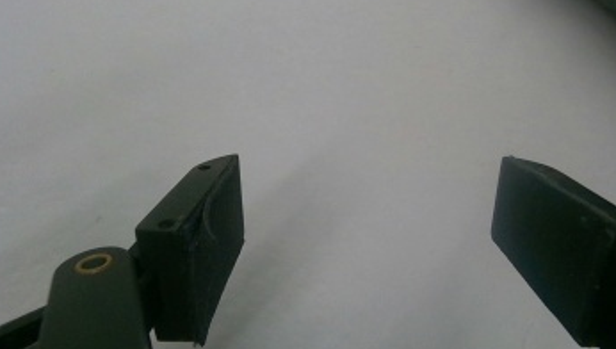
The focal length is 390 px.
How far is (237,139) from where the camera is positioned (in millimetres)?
166

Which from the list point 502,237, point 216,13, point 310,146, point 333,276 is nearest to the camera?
point 502,237

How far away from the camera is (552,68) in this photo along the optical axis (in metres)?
0.255

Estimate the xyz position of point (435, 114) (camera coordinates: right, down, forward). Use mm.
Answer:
(69, -32, 205)

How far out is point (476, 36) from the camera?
9.73 inches

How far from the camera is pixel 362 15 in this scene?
0.226 meters

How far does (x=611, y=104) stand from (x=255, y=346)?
282 mm

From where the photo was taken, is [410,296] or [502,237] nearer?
[502,237]

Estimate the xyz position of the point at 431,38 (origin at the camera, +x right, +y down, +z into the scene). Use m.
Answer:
(0.076, -0.084, 0.234)

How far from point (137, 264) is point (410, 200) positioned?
0.130 m

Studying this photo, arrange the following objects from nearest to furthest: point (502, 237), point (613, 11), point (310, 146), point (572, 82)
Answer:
point (502, 237)
point (310, 146)
point (572, 82)
point (613, 11)

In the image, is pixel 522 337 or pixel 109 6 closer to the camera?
pixel 522 337

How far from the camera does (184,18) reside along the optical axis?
0.188m

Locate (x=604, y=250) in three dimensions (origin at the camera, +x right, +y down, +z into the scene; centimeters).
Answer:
(5.4, 1.4, 6.7)

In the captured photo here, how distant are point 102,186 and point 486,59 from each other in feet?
0.737

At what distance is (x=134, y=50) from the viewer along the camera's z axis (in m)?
0.172

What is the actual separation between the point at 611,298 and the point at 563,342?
120 mm

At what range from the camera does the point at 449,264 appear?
165 mm

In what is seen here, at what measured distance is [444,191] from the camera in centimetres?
18.3

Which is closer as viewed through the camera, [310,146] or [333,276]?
[333,276]

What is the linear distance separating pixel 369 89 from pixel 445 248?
88mm

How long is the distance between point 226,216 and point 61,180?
8.3cm

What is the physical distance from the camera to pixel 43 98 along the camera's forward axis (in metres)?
0.152
